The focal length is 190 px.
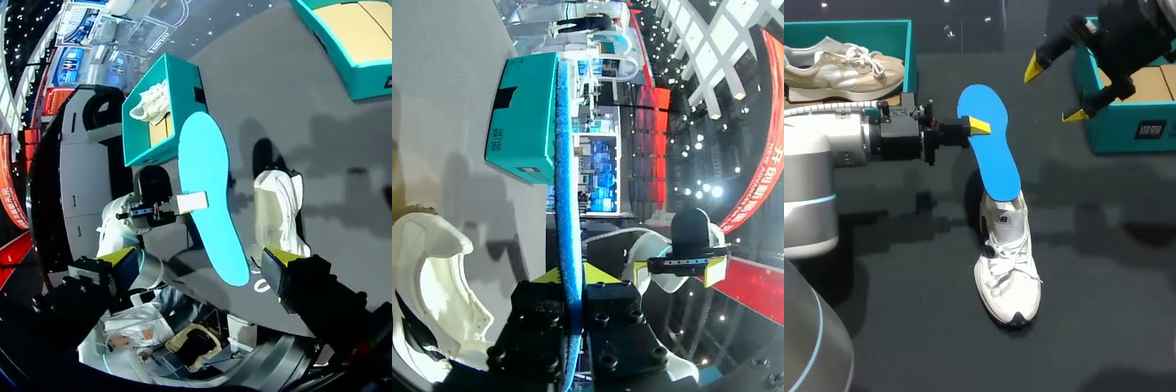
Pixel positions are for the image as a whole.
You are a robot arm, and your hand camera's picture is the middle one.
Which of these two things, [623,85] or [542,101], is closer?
[542,101]

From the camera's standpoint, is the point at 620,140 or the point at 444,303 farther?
the point at 620,140

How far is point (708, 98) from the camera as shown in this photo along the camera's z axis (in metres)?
4.035

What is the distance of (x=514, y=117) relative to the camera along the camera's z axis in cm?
36.2

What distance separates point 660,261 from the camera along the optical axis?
0.273m

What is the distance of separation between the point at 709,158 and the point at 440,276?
19.838ft

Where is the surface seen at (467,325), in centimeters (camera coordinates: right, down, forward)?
(-14.7, 16.1, 15.5)

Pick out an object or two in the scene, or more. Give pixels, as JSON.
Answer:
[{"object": "insole", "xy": [563, 196]}, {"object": "white shoe", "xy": [431, 284]}]

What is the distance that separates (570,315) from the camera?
0.242 feet

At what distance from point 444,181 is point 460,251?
176 mm

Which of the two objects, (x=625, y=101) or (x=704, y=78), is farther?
(x=625, y=101)

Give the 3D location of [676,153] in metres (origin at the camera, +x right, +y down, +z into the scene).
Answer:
(3.091, -1.480, 5.916)

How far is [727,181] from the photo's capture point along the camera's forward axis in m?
4.005

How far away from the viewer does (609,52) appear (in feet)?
15.611

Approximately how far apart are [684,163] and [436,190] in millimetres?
6696

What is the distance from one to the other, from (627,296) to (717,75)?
589.3cm

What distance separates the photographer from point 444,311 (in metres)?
0.155

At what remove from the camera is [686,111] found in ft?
18.081
